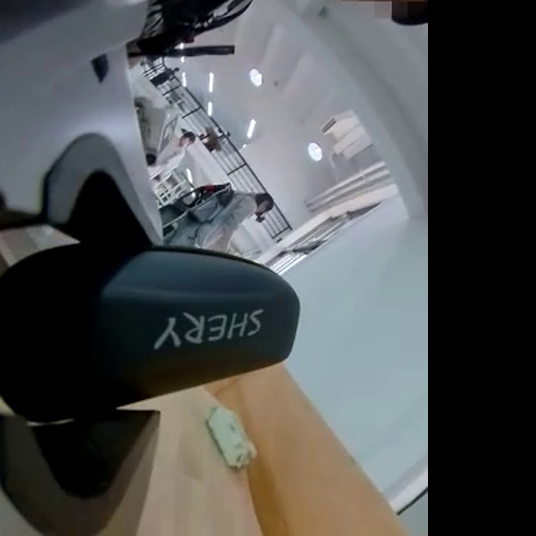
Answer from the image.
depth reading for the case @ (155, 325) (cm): 8.9
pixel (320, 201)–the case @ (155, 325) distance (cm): 570.9
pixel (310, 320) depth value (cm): 115.7
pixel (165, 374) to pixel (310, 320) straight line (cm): 123.7
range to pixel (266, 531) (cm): 25.5
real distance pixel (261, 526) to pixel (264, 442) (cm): 26.3
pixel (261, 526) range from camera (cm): 27.1
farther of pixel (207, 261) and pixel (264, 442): pixel (264, 442)
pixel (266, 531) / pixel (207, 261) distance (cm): 61.1
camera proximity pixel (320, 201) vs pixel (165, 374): pixel (165, 374)
